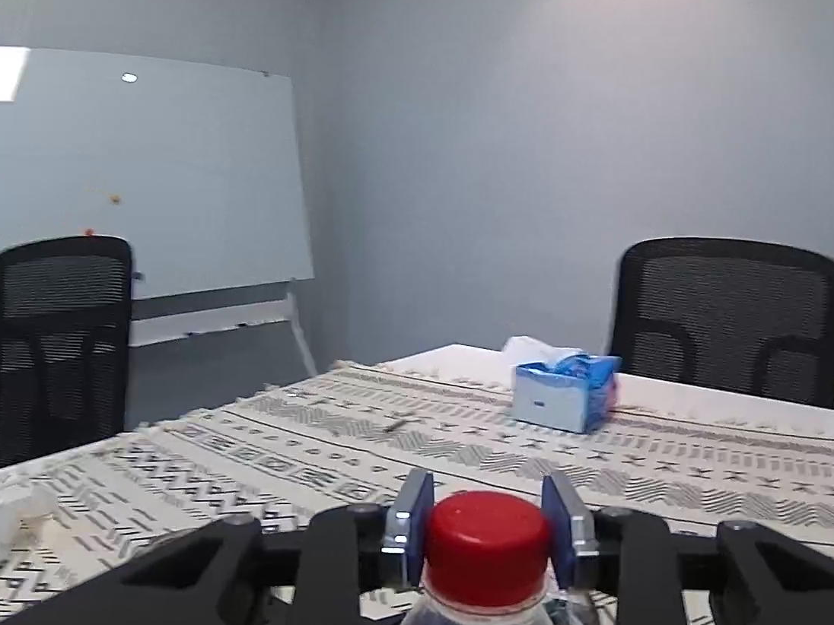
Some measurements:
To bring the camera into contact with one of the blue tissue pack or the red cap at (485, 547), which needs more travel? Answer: the blue tissue pack
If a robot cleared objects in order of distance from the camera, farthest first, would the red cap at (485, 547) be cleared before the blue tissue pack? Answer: no
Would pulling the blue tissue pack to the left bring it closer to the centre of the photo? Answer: yes
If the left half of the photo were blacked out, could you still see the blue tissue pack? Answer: yes
